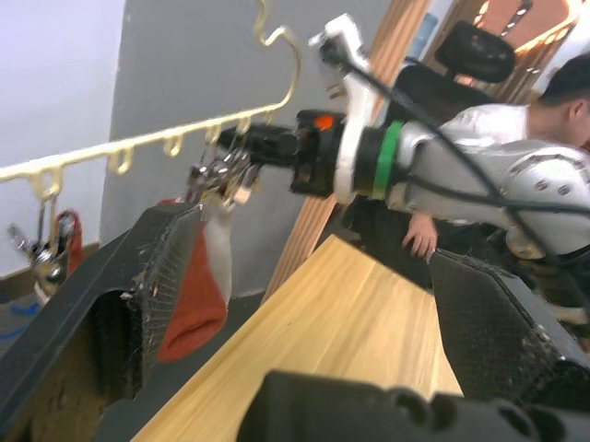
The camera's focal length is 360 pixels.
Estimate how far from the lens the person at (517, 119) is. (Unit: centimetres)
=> 97.0cm
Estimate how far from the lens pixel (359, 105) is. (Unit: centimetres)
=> 24.5cm
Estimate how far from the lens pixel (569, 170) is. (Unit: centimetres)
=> 21.2cm
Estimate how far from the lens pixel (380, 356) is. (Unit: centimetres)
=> 47.8cm
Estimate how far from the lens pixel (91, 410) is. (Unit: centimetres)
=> 6.5cm
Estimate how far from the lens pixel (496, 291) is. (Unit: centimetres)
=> 7.8cm
